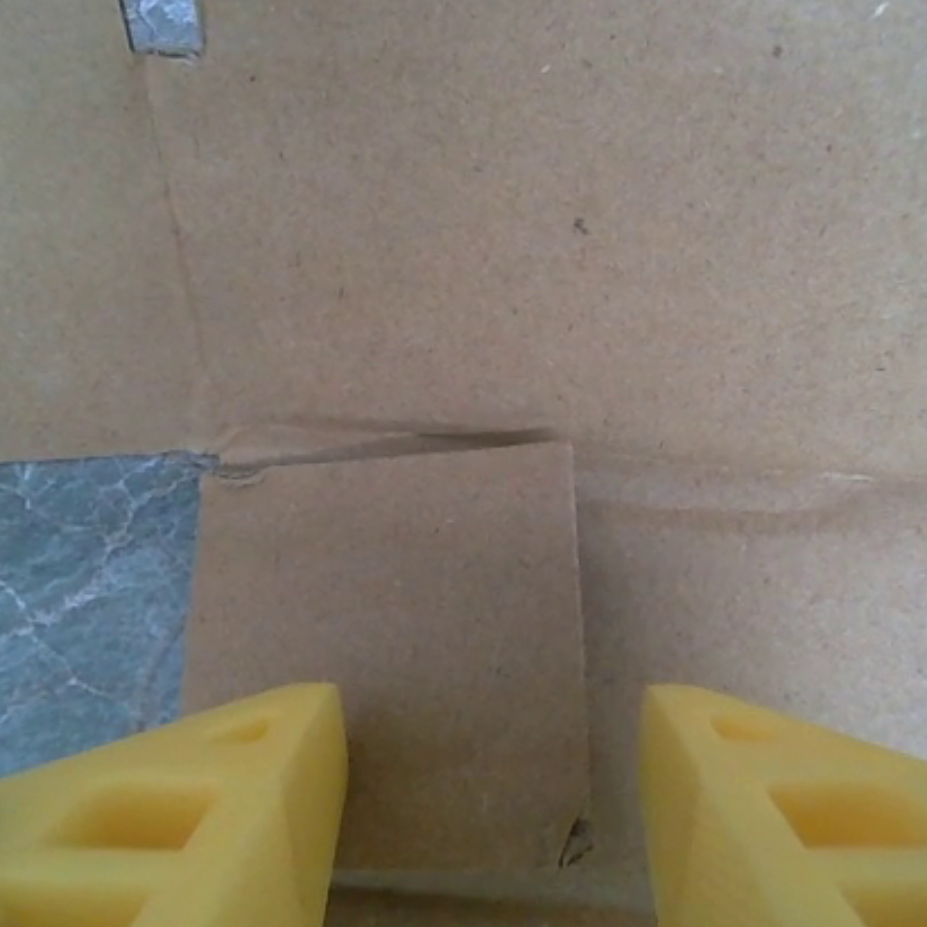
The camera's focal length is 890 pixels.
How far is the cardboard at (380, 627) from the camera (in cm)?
9.8
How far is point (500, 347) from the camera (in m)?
0.109
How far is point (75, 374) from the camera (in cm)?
11.6
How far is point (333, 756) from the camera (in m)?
0.090
